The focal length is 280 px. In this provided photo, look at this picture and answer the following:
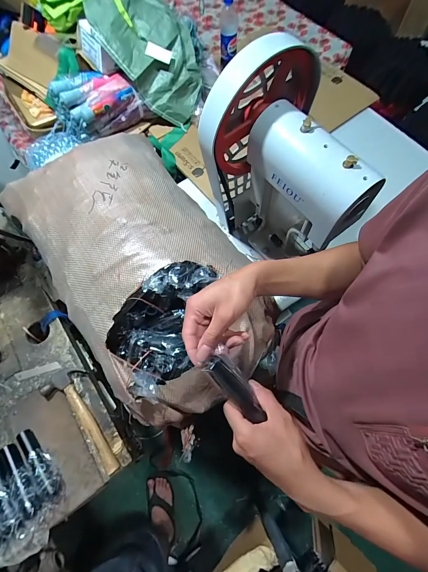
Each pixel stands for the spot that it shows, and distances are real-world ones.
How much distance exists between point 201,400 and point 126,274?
0.286 metres

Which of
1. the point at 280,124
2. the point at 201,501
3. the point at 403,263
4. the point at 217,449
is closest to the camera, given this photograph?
the point at 403,263

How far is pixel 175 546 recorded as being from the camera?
1111 mm

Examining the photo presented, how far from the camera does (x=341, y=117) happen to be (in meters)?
1.100

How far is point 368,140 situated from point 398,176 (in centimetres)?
19.1

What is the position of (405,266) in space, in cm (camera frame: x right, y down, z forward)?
(19.5, -1.9, 28.8)

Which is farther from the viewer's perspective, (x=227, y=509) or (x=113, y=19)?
(x=227, y=509)

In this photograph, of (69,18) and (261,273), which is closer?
(261,273)

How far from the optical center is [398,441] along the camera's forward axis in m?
0.272

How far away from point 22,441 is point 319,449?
567 millimetres

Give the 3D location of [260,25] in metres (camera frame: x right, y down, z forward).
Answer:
(0.203, -1.135, 1.233)

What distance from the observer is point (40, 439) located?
1.928 ft

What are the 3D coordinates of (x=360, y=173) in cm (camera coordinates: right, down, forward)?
(23.4, -17.9, 45.0)

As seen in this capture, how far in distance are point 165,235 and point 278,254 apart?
1.116 ft

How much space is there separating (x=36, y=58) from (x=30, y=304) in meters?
0.748

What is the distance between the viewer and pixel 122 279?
0.563m

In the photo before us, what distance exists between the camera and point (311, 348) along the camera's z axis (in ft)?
1.447

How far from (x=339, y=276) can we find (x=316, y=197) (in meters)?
0.145

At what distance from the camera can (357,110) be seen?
1111mm

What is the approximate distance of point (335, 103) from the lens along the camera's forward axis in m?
1.057

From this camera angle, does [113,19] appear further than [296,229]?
Yes

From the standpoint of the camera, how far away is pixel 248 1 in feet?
4.108

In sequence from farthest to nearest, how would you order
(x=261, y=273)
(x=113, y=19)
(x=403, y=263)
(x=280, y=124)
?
(x=113, y=19) > (x=280, y=124) > (x=261, y=273) > (x=403, y=263)
